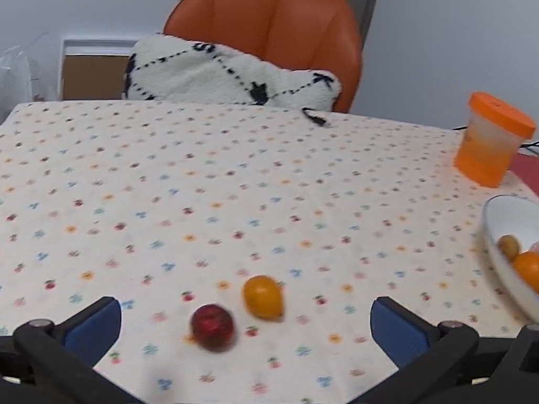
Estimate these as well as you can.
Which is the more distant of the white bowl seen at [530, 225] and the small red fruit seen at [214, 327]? The white bowl
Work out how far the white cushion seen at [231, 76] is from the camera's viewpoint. 81.4 cm
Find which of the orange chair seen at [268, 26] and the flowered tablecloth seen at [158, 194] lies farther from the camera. The orange chair
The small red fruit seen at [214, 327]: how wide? 2.5 cm
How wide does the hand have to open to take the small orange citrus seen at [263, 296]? 2.5 cm
